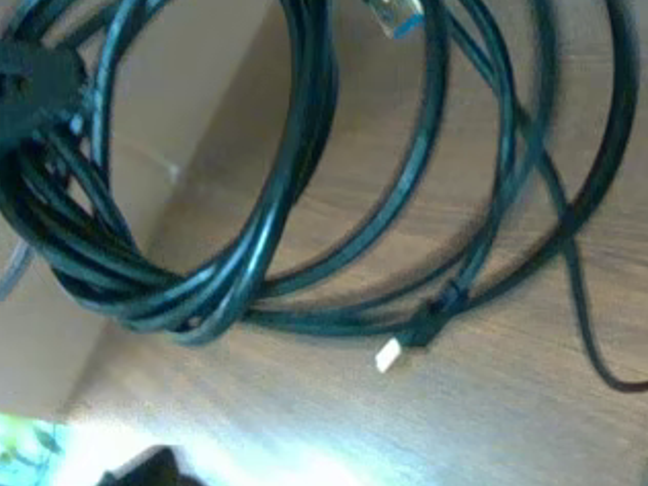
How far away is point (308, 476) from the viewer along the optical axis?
0.602 meters

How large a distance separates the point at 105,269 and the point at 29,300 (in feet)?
2.764

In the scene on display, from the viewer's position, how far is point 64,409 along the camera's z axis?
1.004m

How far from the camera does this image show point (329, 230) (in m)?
0.730

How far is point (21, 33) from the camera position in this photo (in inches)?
8.10

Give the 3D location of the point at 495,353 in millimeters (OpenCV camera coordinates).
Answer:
(134, 87, 508)

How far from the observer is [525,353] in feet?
1.598

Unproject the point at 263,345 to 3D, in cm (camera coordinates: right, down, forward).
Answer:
(-6.2, 11.0, 73.2)

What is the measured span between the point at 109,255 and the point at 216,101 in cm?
90.1

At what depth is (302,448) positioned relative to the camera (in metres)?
0.621

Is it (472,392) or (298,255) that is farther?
(298,255)

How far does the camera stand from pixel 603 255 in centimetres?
47.2

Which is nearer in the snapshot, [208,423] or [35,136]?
[35,136]

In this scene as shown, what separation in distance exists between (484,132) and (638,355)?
273 mm

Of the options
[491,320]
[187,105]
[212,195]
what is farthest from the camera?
[187,105]

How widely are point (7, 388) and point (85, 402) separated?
9.9 cm

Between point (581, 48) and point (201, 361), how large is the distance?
0.538 m

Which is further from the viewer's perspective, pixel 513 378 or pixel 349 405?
pixel 349 405

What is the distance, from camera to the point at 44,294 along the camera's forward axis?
3.160 ft

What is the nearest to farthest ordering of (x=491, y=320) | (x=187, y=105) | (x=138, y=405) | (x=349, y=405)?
(x=491, y=320) < (x=349, y=405) < (x=138, y=405) < (x=187, y=105)

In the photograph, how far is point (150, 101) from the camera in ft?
3.273

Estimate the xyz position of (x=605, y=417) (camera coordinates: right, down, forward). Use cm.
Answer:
(18.8, 11.7, 42.3)

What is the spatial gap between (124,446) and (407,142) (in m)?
0.505
